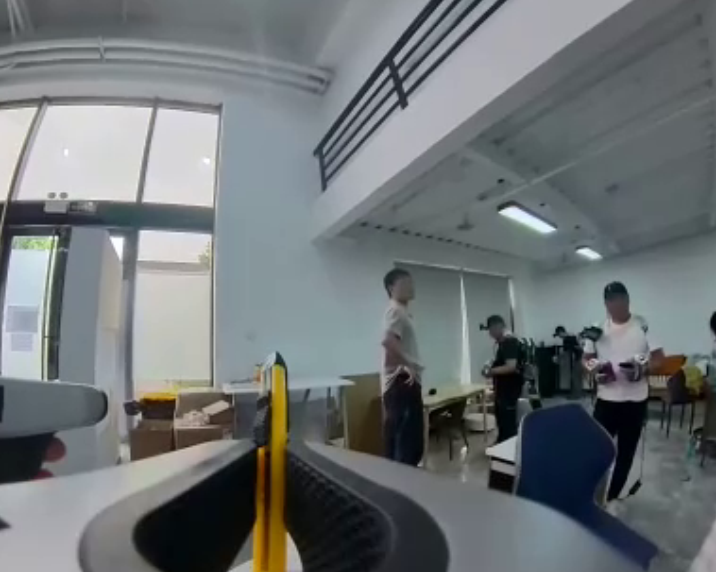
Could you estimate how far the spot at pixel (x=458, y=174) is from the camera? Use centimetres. About 267.8 cm.
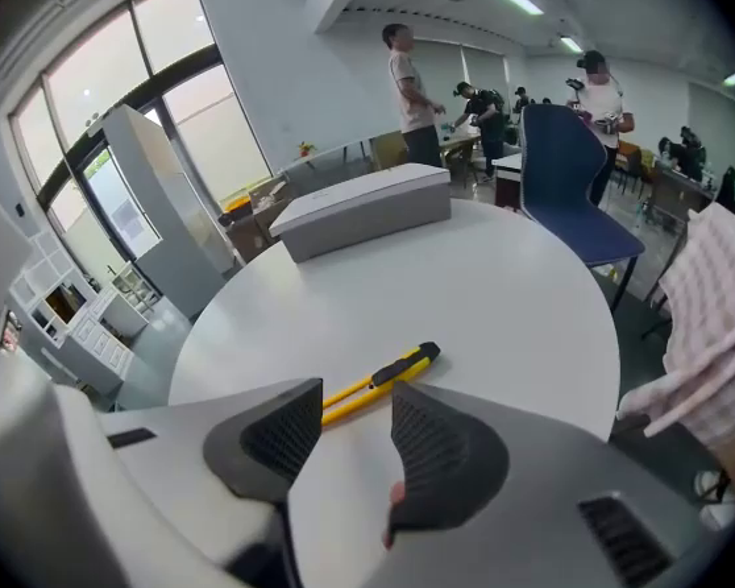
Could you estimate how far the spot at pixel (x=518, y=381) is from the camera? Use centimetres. About 10.2 cm.
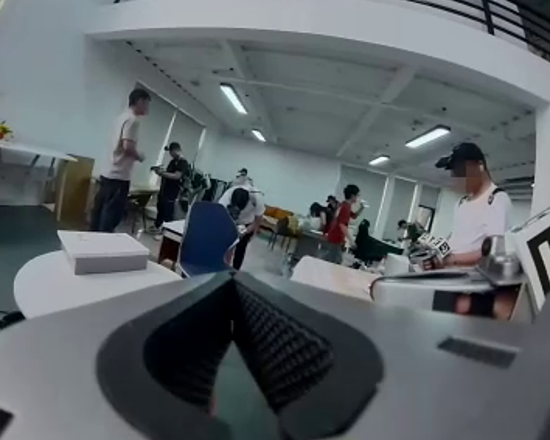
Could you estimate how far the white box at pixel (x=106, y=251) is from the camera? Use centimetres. About 60.7 cm.
